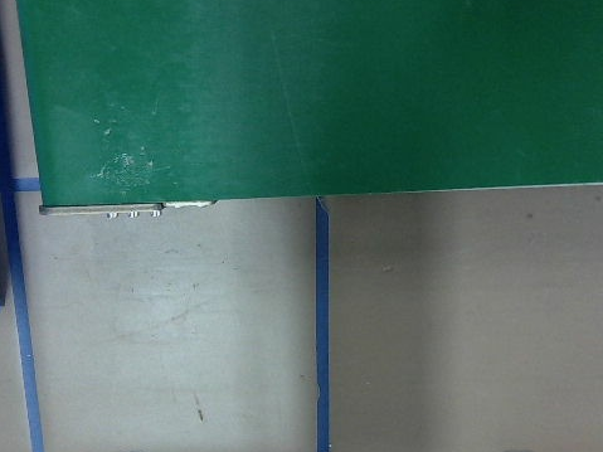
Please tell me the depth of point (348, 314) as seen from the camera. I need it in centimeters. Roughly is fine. 47 cm.
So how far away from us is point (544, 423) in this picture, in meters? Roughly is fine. 0.49 m.
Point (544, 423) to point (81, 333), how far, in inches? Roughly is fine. 15 in.
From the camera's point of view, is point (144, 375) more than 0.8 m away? No.
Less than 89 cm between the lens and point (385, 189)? Yes.
